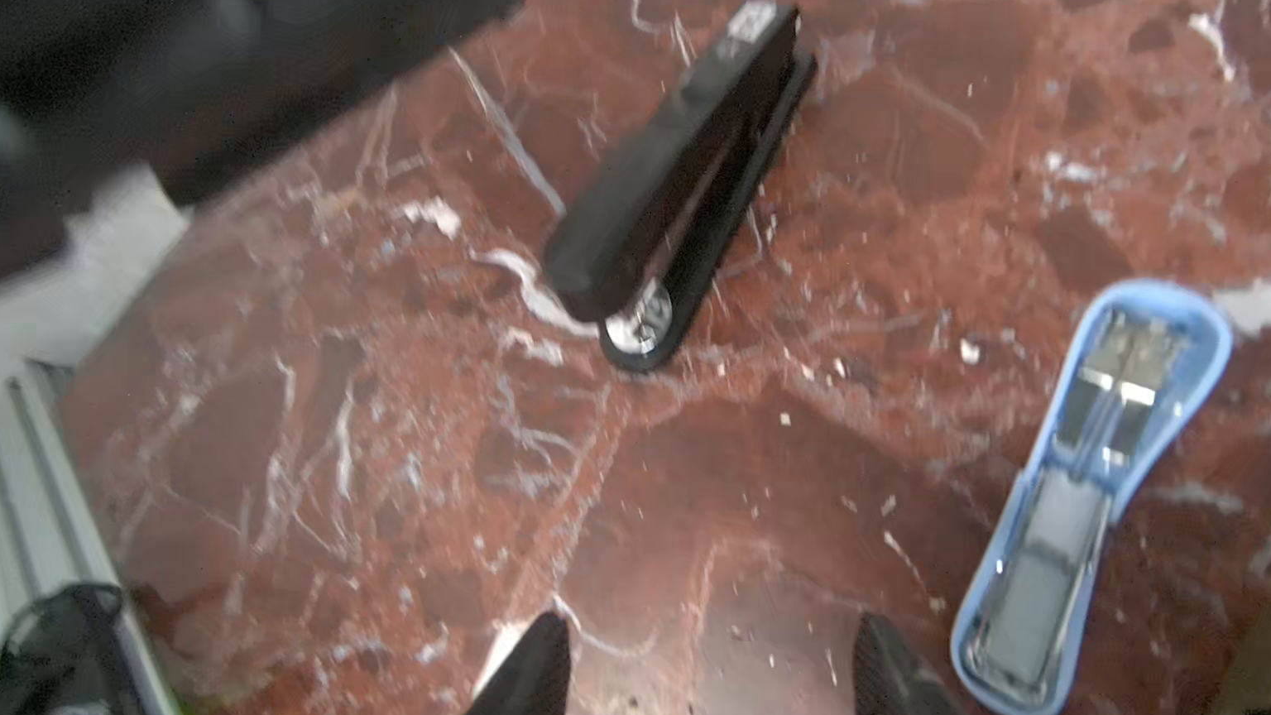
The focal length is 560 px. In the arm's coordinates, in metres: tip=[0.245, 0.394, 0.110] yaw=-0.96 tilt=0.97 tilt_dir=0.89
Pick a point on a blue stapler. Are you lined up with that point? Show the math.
Blue stapler: at (1091, 491)
Where the gripper would land if it went straight down: (813, 622)
Offset right in the image ≈ 0.080 m
Offset up in the image ≈ 0.029 m
Image right, in the arm's axes = (cos(yaw), sin(yaw)) = (cos(-0.96), sin(-0.96)) = (0.574, -0.819)
Image up, in the arm's axes = (-sin(yaw), cos(yaw)) = (0.819, 0.574)
Move = offset right · image right + offset up · image up = 0.080 · (0.574, -0.819) + 0.029 · (0.819, 0.574) = (0.070, -0.049) m
Target = tip + move = (0.245, 0.394) + (0.070, -0.049) = (0.315, 0.345) m
Length of the move = √(0.070² + (-0.049)²) = 0.085 m
Lined up (within 0.02 m)? 0.085 ≥ 0.02, so no
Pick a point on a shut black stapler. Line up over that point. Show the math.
Shut black stapler: at (685, 181)
Where the gripper would land if it went straight down: (813, 622)
Offset right in the image ≈ -0.024 m
Offset up in the image ≈ 0.131 m
Image right, in the arm's axes = (cos(yaw), sin(yaw)) = (cos(-0.96), sin(-0.96)) = (0.574, -0.819)
Image up, in the arm's axes = (-sin(yaw), cos(yaw)) = (0.819, 0.574)
Move = offset right · image right + offset up · image up = -0.024 · (0.574, -0.819) + 0.131 · (0.819, 0.574) = (0.094, 0.095) m
Target = tip + move = (0.245, 0.394) + (0.094, 0.095) = (0.339, 0.489) m
Length of the move = √(0.094² + 0.095²) = 0.134 m
Already lined up (within 0.02 m)? 0.134 ≥ 0.02, so no
